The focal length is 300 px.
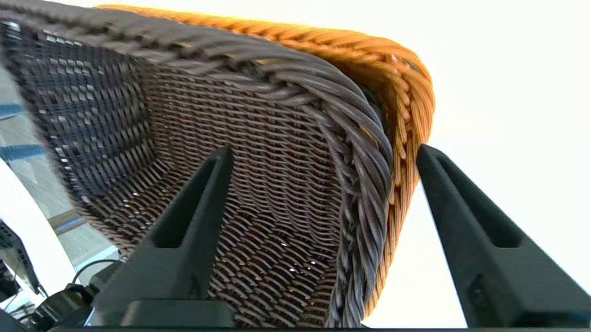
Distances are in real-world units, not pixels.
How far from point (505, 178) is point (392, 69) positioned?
0.575 ft

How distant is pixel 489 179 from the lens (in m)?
0.250

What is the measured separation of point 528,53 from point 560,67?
0.022 m

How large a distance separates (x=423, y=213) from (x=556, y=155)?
11.2 centimetres

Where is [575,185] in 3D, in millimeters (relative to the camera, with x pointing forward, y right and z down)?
(223, 210, 13)

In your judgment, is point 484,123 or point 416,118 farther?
point 484,123

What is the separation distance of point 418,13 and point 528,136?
12.8 centimetres

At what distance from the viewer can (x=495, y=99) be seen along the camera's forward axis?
230 millimetres

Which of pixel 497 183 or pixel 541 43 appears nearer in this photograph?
pixel 541 43

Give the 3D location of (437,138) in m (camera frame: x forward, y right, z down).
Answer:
(0.260, 0.124, -0.026)

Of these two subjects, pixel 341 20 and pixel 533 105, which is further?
pixel 341 20

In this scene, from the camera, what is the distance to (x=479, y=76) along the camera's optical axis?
0.230 m

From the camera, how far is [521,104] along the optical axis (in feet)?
0.731

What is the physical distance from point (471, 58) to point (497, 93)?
0.034 meters

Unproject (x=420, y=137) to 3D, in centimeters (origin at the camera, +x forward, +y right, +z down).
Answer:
(14.1, 5.9, -1.5)

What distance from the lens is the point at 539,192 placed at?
0.772 ft

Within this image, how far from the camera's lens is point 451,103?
0.246 metres

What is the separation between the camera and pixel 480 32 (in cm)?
22.1

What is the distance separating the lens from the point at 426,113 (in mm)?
140

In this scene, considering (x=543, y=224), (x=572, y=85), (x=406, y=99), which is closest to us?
(x=406, y=99)

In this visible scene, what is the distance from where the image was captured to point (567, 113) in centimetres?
21.1

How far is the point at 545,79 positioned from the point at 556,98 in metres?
0.016

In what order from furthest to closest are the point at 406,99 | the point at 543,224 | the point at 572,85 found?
the point at 543,224 → the point at 572,85 → the point at 406,99
